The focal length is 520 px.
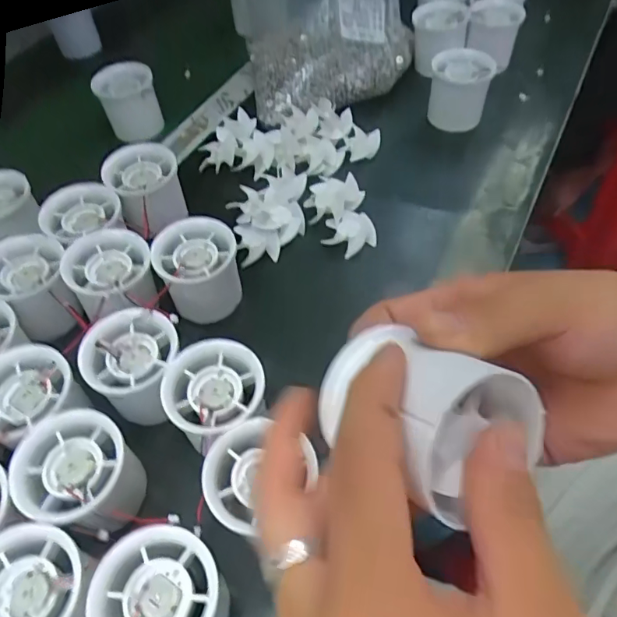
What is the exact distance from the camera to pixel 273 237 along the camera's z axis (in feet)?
1.309

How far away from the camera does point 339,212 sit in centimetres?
41.4

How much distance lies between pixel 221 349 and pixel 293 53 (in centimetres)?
33.4

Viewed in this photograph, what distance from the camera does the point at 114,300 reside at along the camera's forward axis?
33.4cm

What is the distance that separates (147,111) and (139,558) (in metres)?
0.399

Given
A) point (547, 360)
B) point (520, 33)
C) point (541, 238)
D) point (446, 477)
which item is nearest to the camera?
point (446, 477)

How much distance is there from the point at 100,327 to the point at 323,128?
0.279 meters

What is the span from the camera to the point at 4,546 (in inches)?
9.57

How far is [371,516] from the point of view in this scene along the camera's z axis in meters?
0.129

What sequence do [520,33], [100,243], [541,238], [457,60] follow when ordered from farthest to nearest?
[541,238] → [520,33] → [457,60] → [100,243]

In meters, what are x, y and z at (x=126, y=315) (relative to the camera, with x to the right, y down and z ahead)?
(-0.110, 0.004, 0.313)

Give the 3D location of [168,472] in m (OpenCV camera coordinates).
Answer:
(-0.097, 0.113, 0.357)

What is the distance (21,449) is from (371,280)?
10.12 inches

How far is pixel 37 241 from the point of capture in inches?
13.90

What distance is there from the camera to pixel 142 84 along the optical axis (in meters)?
0.476

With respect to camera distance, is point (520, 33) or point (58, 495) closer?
point (58, 495)

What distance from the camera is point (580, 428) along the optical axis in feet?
0.678

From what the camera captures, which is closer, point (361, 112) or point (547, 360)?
point (547, 360)

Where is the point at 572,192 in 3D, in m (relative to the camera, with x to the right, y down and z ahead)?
(0.647, -0.283, 1.263)

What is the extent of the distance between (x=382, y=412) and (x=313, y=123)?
0.384 metres

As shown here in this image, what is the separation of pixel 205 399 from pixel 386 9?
400mm

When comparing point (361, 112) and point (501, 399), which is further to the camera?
point (361, 112)

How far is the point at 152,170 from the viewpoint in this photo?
0.406 m
